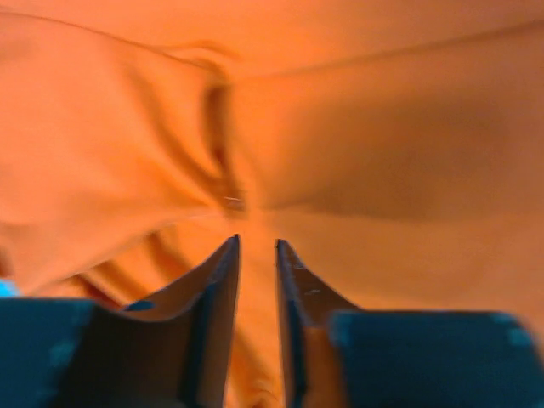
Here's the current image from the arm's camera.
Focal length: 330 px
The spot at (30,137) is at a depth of 7 inches.
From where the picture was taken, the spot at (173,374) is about 3 inches away.
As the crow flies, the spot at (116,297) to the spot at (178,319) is 7 inches.
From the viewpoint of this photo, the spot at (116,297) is 8 inches away.
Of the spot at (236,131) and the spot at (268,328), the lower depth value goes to the spot at (236,131).
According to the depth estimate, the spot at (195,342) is 4 inches from the camera.
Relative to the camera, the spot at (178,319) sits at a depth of 3 inches.
